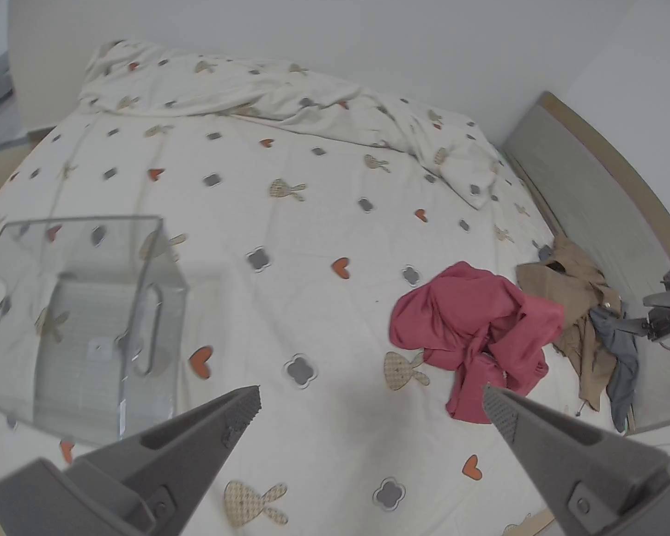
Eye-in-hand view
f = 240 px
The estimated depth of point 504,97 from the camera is 0.838 meters.
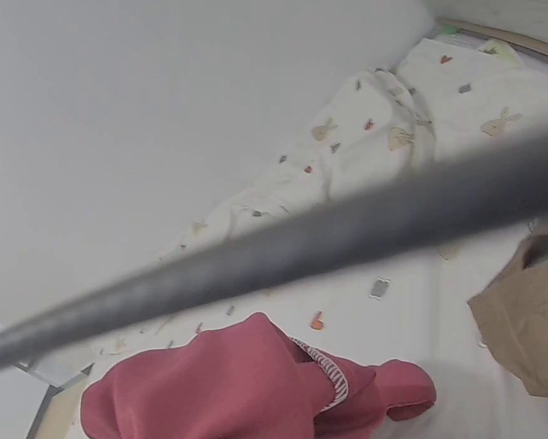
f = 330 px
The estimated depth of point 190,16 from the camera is 0.961 meters.
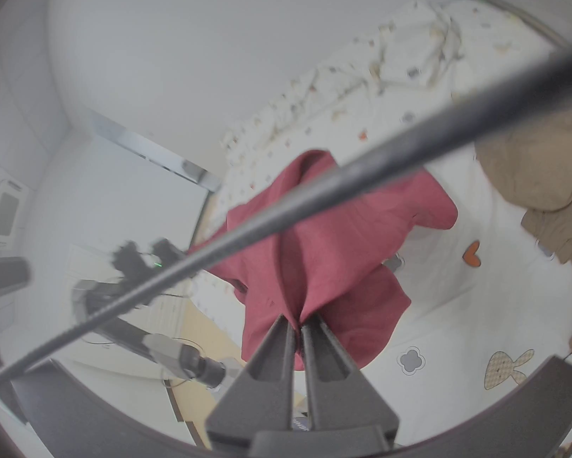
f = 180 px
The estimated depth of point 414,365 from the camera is 0.215 meters.
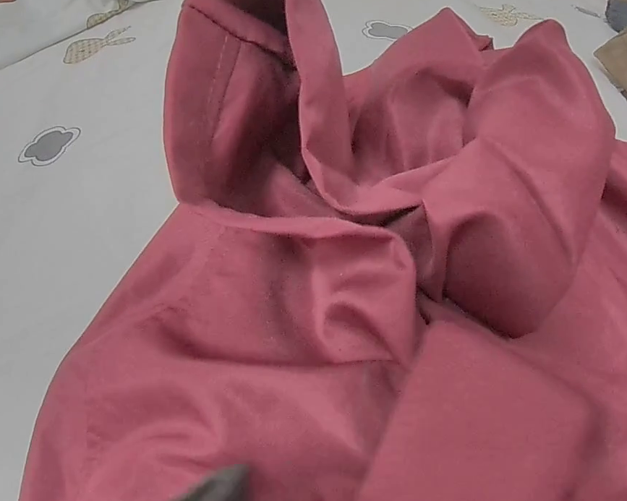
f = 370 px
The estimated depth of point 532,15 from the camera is 0.349 meters.
